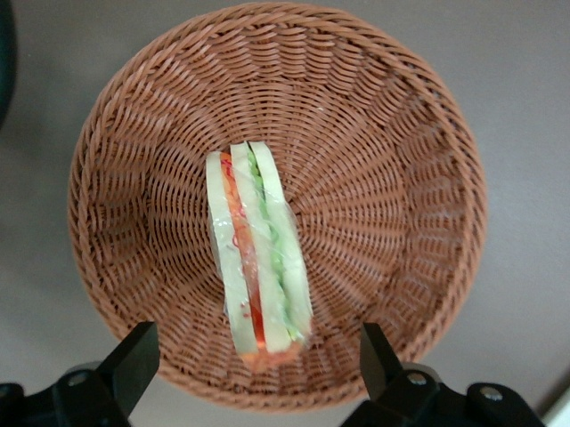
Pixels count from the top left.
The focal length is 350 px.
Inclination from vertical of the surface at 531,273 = 90 degrees
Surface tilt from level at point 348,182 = 4 degrees
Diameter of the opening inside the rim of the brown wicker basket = 0.273 m
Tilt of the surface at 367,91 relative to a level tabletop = 65 degrees
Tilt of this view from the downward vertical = 9 degrees
